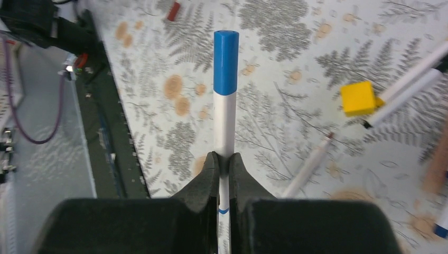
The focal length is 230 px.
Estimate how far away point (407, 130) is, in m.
0.202
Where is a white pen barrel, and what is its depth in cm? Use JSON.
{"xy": [428, 62], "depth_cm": 19.5}
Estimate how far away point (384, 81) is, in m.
0.217
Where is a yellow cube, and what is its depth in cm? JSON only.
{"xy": [356, 92], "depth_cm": 20.5}
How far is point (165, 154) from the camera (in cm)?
34.7
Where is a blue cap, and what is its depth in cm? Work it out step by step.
Location: (226, 38)
Opposite edges: (225, 95), (226, 30)
Size in pixels = √((226 − 225)² + (95 − 30)²) = 65 px
Physical size ≈ 3.1 cm
Distance = focal length × physical size ÷ size in pixels = 230 × 3.1 ÷ 65 = 11.0 cm
